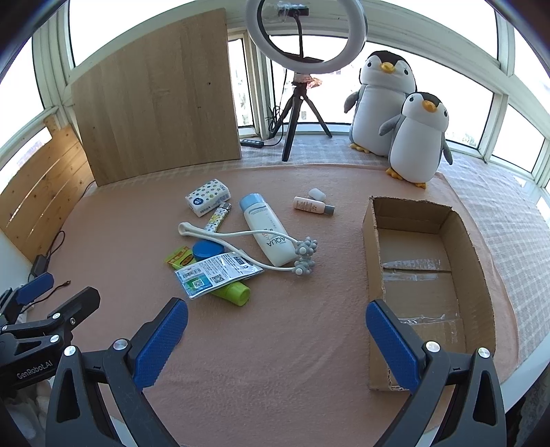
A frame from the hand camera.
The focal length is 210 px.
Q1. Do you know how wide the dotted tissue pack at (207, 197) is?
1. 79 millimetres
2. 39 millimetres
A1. 1

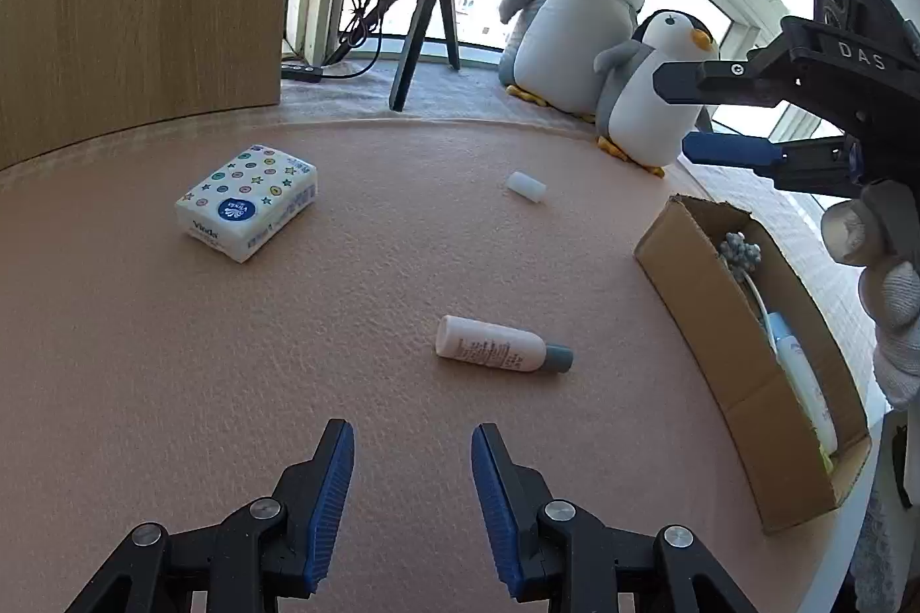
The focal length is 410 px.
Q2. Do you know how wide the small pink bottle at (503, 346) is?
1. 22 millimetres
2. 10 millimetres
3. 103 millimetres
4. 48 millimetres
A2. 1

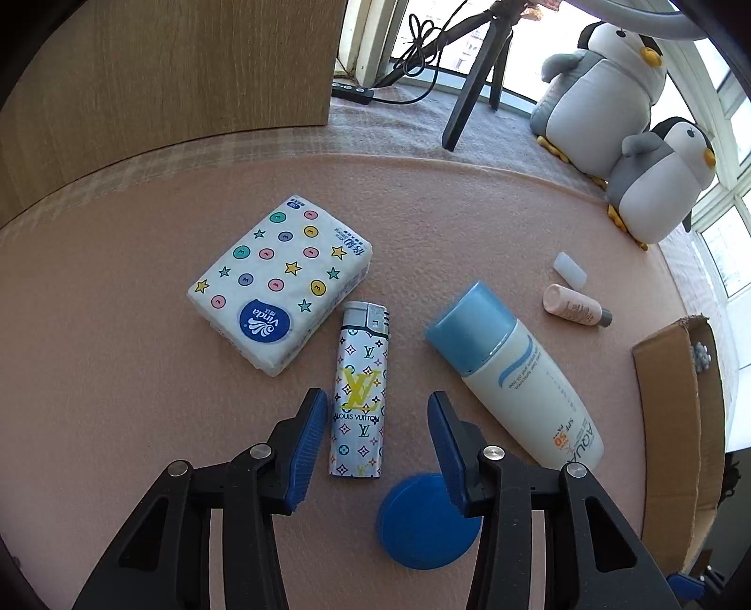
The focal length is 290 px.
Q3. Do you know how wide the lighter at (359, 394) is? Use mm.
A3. 23 millimetres.

